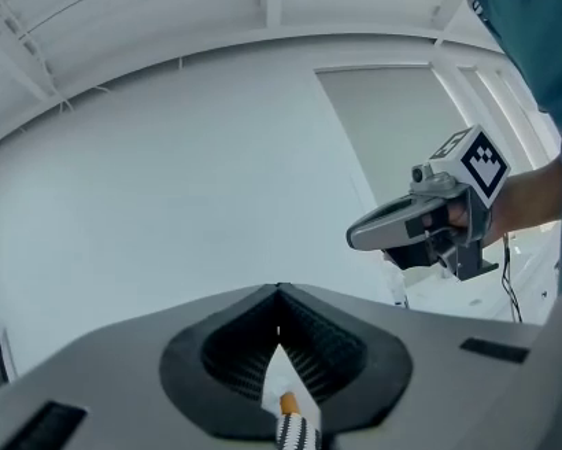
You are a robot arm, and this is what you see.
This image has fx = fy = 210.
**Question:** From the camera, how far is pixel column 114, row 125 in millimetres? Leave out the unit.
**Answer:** 954

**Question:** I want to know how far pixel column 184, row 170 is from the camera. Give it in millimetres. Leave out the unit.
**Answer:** 967

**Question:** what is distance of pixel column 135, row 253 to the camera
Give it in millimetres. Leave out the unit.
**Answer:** 945

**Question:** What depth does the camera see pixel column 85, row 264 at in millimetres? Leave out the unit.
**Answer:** 915

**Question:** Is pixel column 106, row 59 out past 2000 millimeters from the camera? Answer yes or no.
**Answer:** no

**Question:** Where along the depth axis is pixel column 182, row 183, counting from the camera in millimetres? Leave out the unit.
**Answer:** 965

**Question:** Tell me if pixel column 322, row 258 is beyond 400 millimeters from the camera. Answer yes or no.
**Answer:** yes

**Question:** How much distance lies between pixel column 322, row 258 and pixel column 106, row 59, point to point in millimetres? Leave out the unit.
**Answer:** 1871

